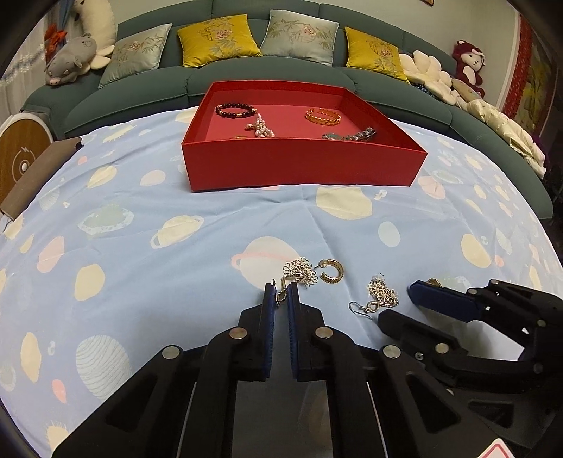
How far is the flower earring seen at 298,270 from the surface at 450,260? Use millimeters.

147

Give the depth of the flower earring seen at 298,270 relative to the camera. Use millimeters.

144

Need depth of the surface at 315,240 from the camera. Use millimeters.

161

Say which is nearer to the lens: the surface at 338,394 or the surface at 448,255.

surface at 338,394

Can you tell if the surface at 364,193 is more than 89 mm away from the camera? (yes/no)

yes

Is the surface at 291,277 located more distant from the camera compared to the surface at 349,165? (yes/no)

no

depth of the surface at 450,260
Use millimeters.

160

